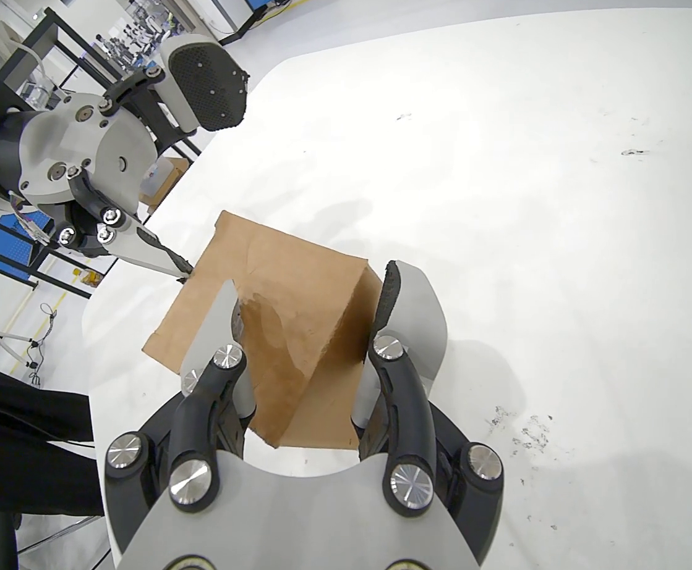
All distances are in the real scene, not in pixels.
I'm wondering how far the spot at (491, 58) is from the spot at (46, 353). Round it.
approximately 330 centimetres

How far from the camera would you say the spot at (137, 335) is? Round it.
approximately 34 centimetres

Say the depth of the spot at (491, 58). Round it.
approximately 27 centimetres

